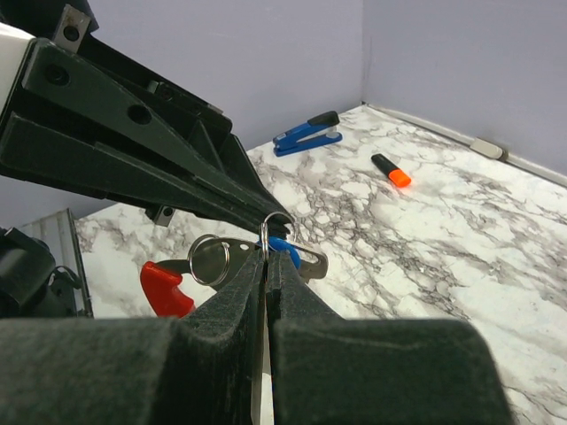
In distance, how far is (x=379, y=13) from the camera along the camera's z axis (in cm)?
77.2

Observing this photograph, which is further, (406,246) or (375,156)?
(375,156)

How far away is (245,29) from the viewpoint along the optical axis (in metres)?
0.681

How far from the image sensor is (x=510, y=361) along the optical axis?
357 mm

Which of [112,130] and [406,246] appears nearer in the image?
[112,130]

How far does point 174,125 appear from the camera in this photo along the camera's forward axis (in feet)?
0.588

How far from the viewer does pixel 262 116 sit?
2.612 ft

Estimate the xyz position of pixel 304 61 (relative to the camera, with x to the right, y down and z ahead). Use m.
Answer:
(0.043, -0.345, 0.785)

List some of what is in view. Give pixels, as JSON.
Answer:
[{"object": "keyring", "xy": [164, 287]}]

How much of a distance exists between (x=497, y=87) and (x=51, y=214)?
86.7 cm

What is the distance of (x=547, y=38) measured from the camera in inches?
20.61

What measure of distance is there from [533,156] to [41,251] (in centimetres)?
76.9

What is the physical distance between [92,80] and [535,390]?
43.6 cm

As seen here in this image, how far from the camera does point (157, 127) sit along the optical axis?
14.7cm

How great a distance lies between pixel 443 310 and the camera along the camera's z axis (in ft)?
1.350

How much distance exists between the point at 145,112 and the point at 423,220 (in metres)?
0.477

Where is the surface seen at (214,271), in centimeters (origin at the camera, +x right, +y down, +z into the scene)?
(-3.2, 2.6, 15.7)

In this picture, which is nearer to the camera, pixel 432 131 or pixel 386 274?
pixel 386 274
